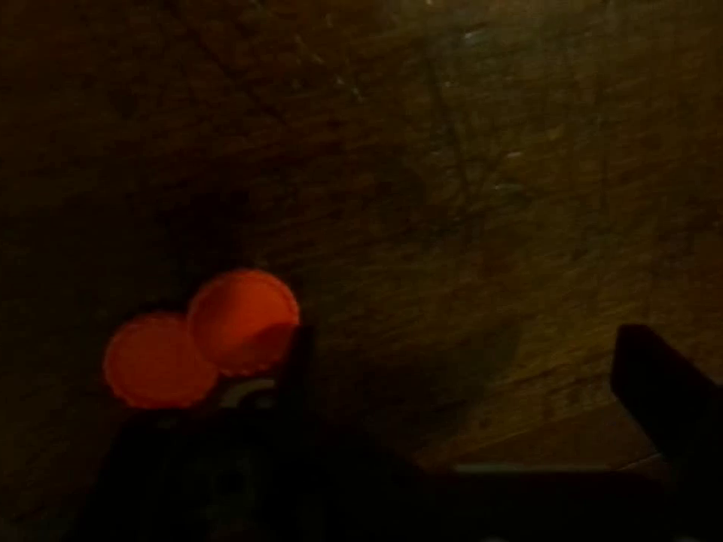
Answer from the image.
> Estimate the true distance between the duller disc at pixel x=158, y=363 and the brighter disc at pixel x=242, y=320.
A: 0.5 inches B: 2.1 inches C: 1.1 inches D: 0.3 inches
C
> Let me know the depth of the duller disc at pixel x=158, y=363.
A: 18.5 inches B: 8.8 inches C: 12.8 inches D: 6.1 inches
D
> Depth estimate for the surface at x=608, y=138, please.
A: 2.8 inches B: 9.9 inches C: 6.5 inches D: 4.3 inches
C
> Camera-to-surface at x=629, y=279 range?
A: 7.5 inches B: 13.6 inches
A
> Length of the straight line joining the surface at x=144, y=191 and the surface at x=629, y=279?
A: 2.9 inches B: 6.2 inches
B
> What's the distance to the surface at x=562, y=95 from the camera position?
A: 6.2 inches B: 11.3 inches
A
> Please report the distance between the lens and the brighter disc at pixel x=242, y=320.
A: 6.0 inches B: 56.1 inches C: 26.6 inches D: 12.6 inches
A
